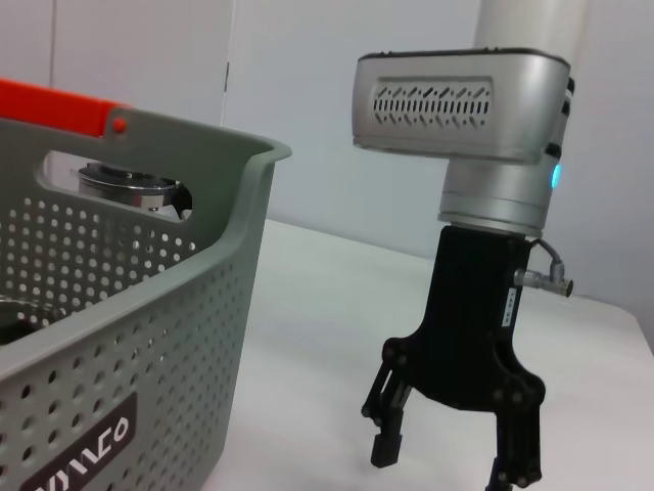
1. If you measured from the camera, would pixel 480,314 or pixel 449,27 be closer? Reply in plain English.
Should be pixel 480,314.
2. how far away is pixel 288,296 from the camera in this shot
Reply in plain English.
Close to 0.642 metres.
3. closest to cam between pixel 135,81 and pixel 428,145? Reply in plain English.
Pixel 428,145 is closer to the camera.
